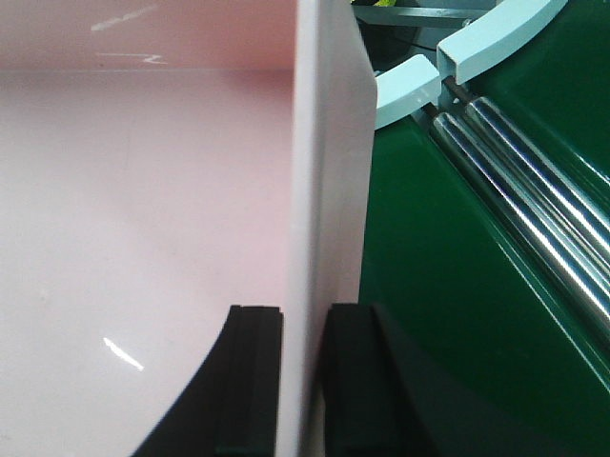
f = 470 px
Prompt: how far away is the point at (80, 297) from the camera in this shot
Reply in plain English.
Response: The point at (80, 297) appears at a camera distance of 8.7 inches.

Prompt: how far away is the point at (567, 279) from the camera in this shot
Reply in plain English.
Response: The point at (567, 279) appears at a camera distance of 15.3 inches.

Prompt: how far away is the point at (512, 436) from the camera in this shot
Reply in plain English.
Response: The point at (512, 436) appears at a camera distance of 2.5 inches.

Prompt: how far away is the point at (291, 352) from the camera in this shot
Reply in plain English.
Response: The point at (291, 352) appears at a camera distance of 3.5 inches.

